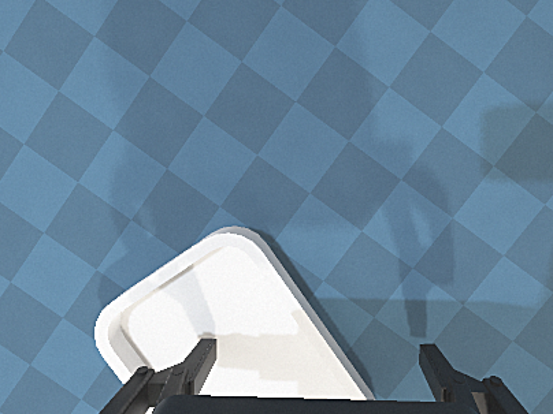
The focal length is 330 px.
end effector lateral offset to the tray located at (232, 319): left 0.044 meters
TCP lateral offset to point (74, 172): left 0.123 meters
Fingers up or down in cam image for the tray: up
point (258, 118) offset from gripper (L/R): left 0.030 meters
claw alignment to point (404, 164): right 0.043 meters and up 0.093 meters
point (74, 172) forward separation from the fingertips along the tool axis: 0.005 meters
